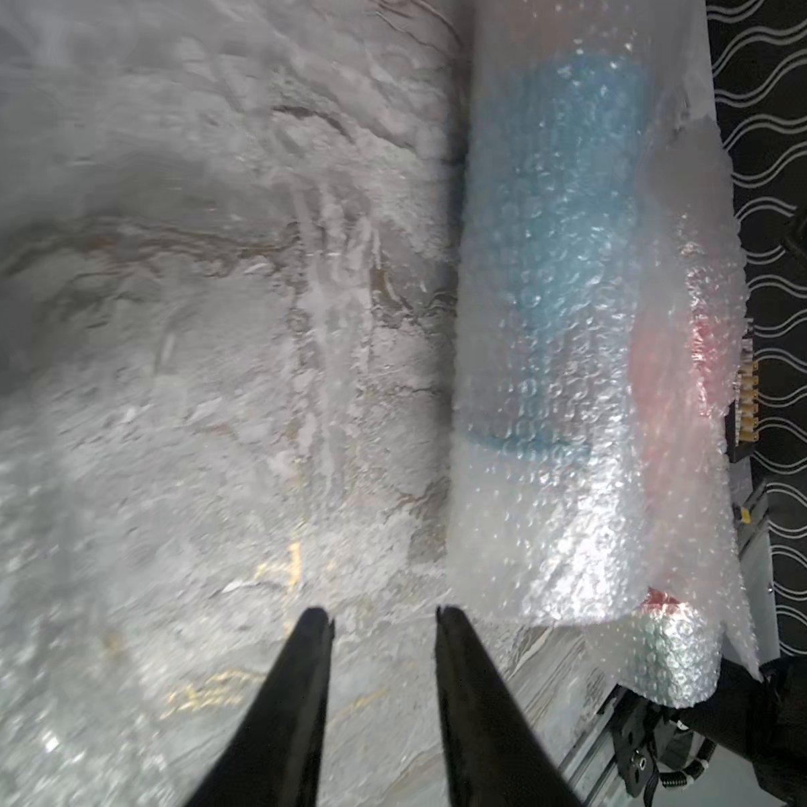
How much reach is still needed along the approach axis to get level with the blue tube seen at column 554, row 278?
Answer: 14.4 cm
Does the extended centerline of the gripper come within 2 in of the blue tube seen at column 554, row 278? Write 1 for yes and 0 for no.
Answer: 0
